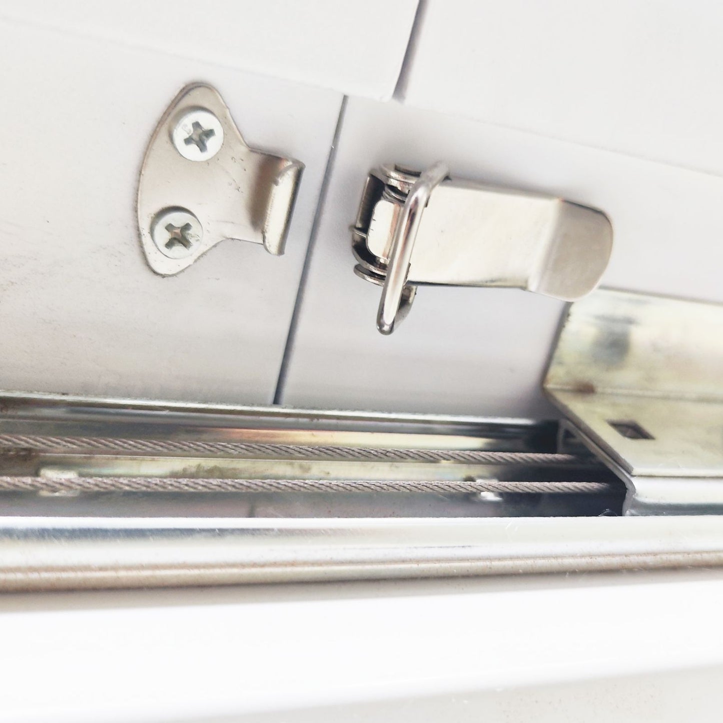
In the real scene, the chrome latch hardware at pixel (471, 239) and the screw head at pixel (197, 134) are separated by 4.6 centimeters, point to point.
As far as I can tell, pixel (478, 304) is 17.7 centimeters from the camera.
The chrome latch hardware at pixel (471, 239) has a depth from the camera of 16.0 centimeters.
Measured from the camera, pixel (188, 506) is 15.6 centimeters away.
In the depth comparison of the screw head at pixel (197, 134) and pixel (334, 351), the closer one is the screw head at pixel (197, 134).
Looking through the camera, the metal mounting plate at pixel (212, 183) is about 15.1 centimeters away.
From the lens, pixel (330, 386) is about 17.6 centimeters away.
